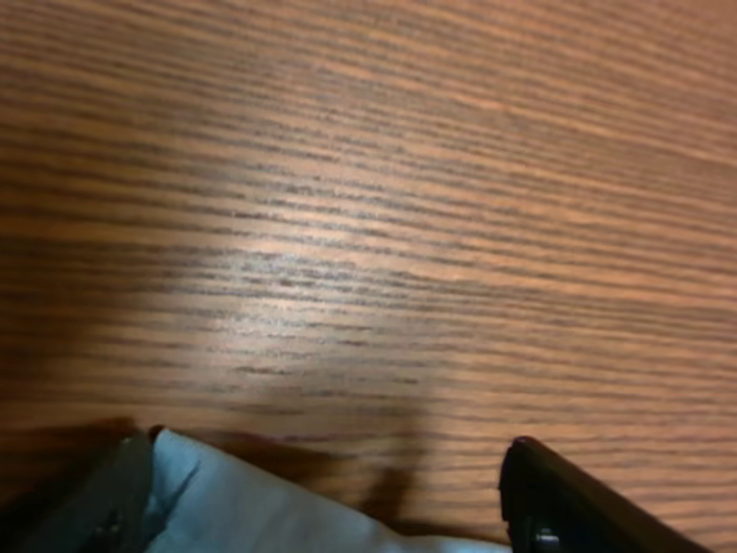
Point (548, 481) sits 7.4 cm from the camera.
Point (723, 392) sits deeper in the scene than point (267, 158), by 5.5 cm.
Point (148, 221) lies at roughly 9.5 cm from the camera.
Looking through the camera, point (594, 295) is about 13.7 cm away.
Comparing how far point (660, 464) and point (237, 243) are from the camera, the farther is point (660, 464).
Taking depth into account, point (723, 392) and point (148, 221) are 16.9 cm apart.
